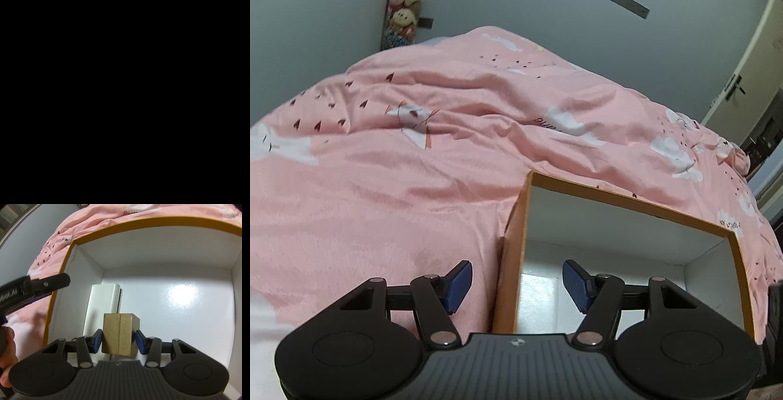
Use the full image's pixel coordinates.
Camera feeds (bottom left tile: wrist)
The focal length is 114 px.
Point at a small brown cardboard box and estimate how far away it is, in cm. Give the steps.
Location: (119, 333)
Opposite edges: (118, 355), (122, 313)
Apparent span = sqrt((122 - 118)**2 + (355 - 313)**2) = 42 px
True span ~ 5.2 cm
Distance = focal length * true span / apparent span = 114 * 5.2 / 42 = 14.1 cm
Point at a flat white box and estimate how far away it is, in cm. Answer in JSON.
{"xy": [102, 302], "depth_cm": 21.2}
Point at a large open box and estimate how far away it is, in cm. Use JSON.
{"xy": [166, 254], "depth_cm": 16.7}
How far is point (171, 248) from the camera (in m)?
0.15
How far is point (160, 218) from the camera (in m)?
0.10
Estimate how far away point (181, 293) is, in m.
0.18
